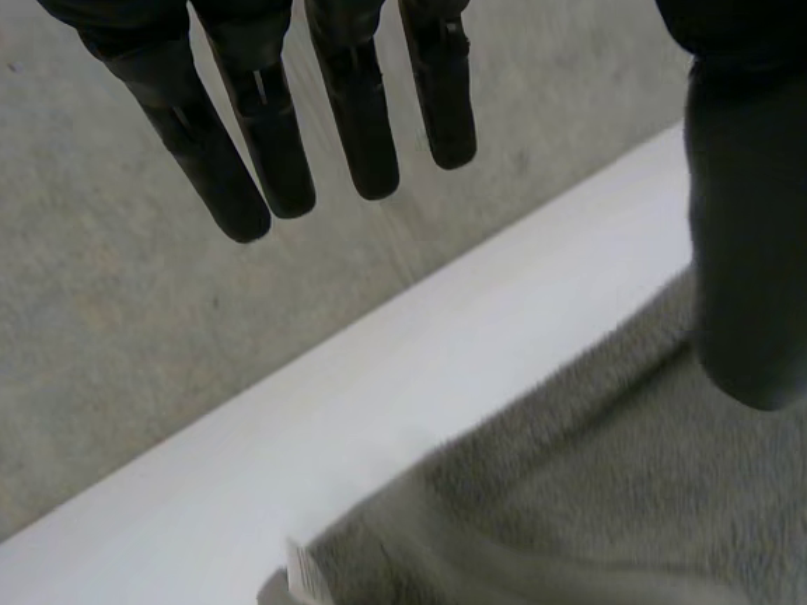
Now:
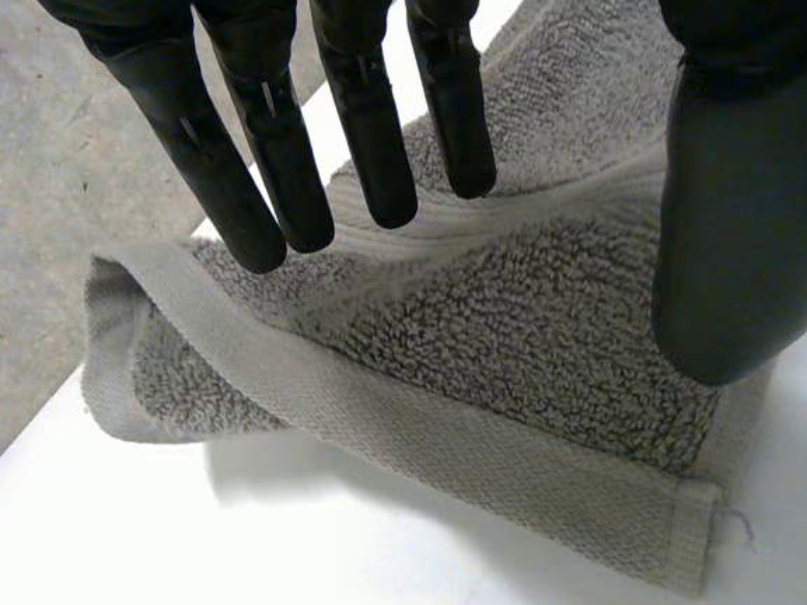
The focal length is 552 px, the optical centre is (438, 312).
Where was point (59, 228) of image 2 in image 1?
[181, 333]
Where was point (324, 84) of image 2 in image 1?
[439, 273]
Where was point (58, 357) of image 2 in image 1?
[130, 441]
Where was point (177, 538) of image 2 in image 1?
out of view
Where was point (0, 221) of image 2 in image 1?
[139, 315]
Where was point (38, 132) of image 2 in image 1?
[200, 254]
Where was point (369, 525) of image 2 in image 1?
out of view
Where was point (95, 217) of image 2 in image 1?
[213, 331]
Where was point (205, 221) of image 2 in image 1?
[299, 359]
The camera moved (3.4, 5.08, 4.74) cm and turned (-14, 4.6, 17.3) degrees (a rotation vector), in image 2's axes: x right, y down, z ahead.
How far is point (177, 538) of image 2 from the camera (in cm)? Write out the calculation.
In image 1: out of view, so can't triangulate
Depth by eye ≈ 21.2 cm
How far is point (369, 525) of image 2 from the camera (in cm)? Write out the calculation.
In image 1: out of view, so can't triangulate
Depth by eye ≈ 15.5 cm
